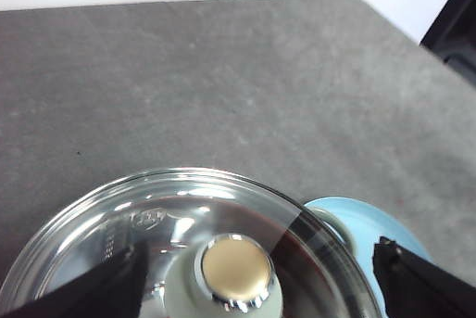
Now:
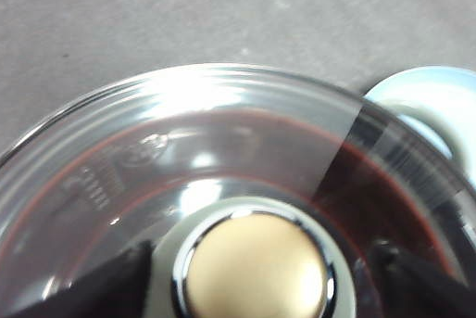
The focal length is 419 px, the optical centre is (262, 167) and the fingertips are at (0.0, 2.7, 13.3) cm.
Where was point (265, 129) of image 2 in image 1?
[232, 213]
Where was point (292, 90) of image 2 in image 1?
[254, 192]
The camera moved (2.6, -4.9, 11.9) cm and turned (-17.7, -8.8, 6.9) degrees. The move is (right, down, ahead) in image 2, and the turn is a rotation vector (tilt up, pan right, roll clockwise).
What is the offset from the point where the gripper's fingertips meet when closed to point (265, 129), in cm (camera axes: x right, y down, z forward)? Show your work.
Same point in image 1: (232, 213)
Lens distortion: small
With the camera's turn undone = (232, 213) rotated by (17.7, 8.8, -6.9) degrees = (295, 82)
Shift in y = 82 − 129 = -47 px
Pixels from centre = 82 − 167 = -85 px
Depth = (focal length × move down − pixels from centre × move ahead) / shift = (419 × (-4.9) − (-85) × 11.9) / (-47) = (-2053.1 − (-1011.5)) / (-47) = -1041.6 / (-47) = 22.2 cm
Right of the camera = (x − centre x) × depth / focal length = (265 − 262) × 22.2 / 419 = 0.2 cm
Down from the camera = (y − centre y) × depth / focal length = (129 − 167) × 22.2 / 419 = -2.0 cm
Offset = (right, down, depth) − fingertips = (0.2, -2.0, 22.2) − (0.0, 2.7, 13.3) = (0.2, -4.7, 8.9) cm
Would closing now pinch that exact spot? no
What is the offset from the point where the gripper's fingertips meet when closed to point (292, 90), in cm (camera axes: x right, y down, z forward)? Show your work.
Same point in image 1: (254, 192)
Lens distortion: small
With the camera's turn undone = (254, 192) rotated by (17.7, 8.8, -6.9) degrees = (315, 57)
Shift in y = 57 − 90 = -33 px
Pixels from centre = 57 − 167 = -110 px
Depth = (focal length × move down − pixels from centre × move ahead) / shift = (419 × (-4.9) − (-110) × 11.9) / (-33) = (-2053.1 − (-1309)) / (-33) = -744.1 / (-33) = 22.5 cm
Right of the camera = (x − centre x) × depth / focal length = (292 − 262) × 22.5 / 419 = 1.6 cm
Down from the camera = (y − centre y) × depth / focal length = (90 − 167) × 22.5 / 419 = -4.1 cm
Offset = (right, down, depth) − fingertips = (1.6, -4.1, 22.5) − (0.0, 2.7, 13.3) = (1.6, -6.8, 9.2) cm
Would closing now pinch that exact spot? no
